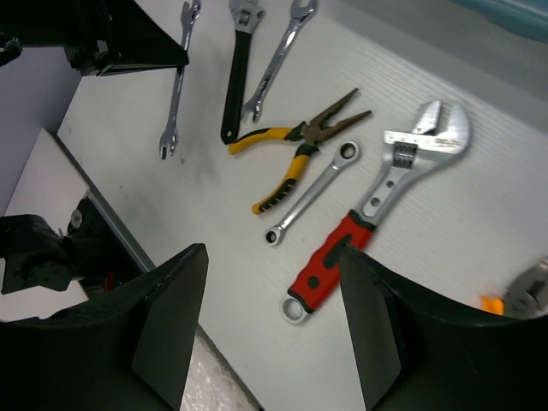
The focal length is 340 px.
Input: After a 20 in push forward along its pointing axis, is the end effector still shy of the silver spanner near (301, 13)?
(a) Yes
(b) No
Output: (b)
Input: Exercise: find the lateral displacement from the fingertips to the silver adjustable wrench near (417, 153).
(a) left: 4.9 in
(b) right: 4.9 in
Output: (b)
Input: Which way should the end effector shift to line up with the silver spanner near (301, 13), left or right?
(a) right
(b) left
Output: (a)
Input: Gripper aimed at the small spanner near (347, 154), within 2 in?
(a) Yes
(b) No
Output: (b)
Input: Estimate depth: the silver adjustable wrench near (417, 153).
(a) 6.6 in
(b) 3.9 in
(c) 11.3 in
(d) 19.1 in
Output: (c)
